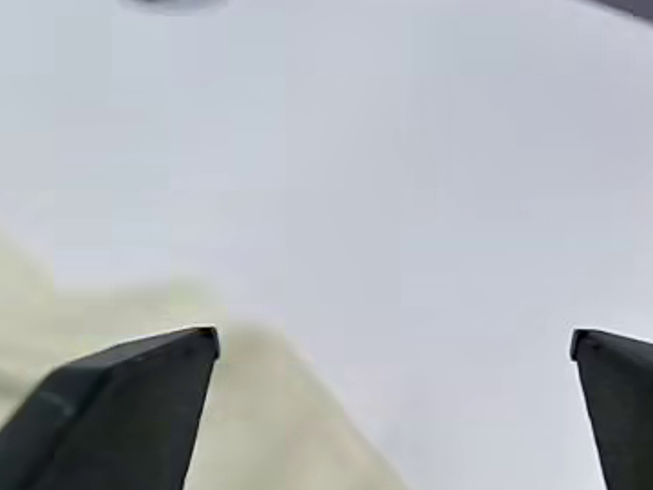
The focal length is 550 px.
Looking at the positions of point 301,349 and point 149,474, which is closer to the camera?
point 149,474

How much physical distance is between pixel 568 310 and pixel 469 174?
7.7 centimetres

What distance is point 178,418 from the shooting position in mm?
89

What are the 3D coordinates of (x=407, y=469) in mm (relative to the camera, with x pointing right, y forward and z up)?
(25, 164, -70)

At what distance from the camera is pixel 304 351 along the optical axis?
0.632 ft

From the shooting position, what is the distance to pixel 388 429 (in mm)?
173

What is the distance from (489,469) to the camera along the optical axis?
16.2 cm

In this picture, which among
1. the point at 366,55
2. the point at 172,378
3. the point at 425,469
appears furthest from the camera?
the point at 366,55

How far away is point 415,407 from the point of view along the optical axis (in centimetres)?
17.6

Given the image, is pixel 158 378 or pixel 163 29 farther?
pixel 163 29

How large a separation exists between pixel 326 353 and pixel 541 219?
110 millimetres

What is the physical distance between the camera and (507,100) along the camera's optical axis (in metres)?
0.274

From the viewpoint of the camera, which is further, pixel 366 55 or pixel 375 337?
pixel 366 55

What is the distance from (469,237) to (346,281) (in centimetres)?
5.5

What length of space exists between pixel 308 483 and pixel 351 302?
6.6 cm

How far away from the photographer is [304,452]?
0.171 meters

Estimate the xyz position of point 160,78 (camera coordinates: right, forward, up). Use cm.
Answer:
(-7.9, 29.2, 7.9)

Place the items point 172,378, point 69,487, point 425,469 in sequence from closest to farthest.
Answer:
1. point 69,487
2. point 172,378
3. point 425,469

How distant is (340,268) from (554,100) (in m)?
0.149

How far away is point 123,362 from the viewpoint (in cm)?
7.7

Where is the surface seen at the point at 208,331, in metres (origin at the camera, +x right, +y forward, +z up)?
(-0.021, 0.104, -0.016)

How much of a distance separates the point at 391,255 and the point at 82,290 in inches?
4.53

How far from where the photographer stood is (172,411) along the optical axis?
8.8 cm
